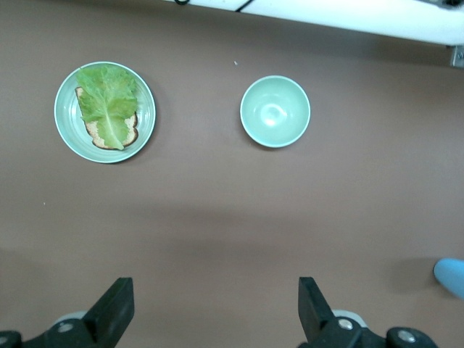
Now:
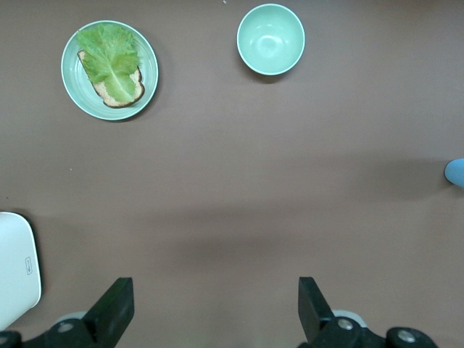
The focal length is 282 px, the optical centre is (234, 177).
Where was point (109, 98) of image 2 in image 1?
[98, 139]
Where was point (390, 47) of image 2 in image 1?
[393, 136]
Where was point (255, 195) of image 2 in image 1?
[234, 262]
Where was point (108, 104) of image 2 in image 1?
[97, 144]
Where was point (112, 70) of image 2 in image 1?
[106, 113]
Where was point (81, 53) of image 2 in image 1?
[79, 89]
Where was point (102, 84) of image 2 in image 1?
[95, 124]
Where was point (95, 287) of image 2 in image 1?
hidden
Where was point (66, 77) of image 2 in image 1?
[58, 111]
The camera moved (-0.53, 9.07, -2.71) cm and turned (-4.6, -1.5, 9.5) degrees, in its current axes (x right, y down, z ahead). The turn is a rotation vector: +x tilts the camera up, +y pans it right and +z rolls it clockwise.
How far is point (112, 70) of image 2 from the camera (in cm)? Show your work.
Match in image 1: (106, 113)
Lens distortion: small
Corrected for the turn = (106, 113) rotated by (4.6, 1.5, -9.5) degrees = (102, 112)
Shift in y = 112 - 70 = 42 px
Pixels from centre = 112 - 177 = -65 px
Depth = (focal length * move down - pixels from centre * move ahead) / shift = (282 * 9.07 - (-65) * (-2.71)) / 42 = (2557.74 - 176.15) / 42 = 2381.59 / 42 = 56.7 cm
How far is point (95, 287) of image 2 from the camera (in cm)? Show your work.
Match in image 1: hidden, so can't triangulate
Depth: about 66.7 cm
